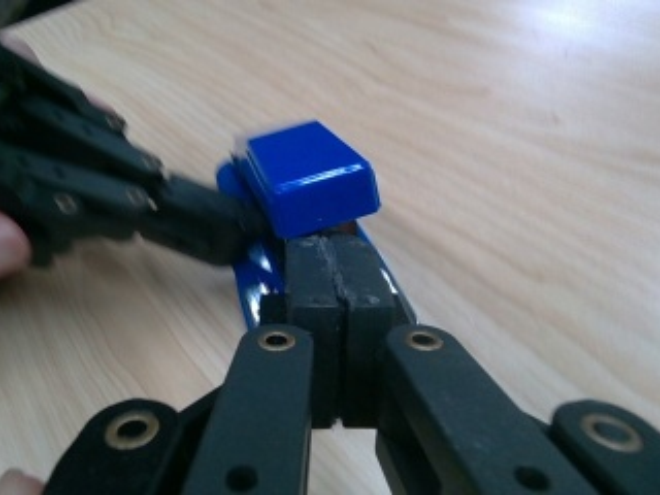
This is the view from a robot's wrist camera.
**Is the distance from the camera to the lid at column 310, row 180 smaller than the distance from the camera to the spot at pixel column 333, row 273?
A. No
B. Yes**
A

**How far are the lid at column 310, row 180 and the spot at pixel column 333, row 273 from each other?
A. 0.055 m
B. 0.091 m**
A

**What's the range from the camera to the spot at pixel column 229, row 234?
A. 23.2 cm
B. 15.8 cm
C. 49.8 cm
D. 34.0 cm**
B

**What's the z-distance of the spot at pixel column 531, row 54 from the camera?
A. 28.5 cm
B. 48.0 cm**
A

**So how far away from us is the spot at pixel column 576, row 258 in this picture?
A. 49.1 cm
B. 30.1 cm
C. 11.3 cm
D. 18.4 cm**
D

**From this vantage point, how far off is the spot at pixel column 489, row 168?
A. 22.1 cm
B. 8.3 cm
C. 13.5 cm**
A

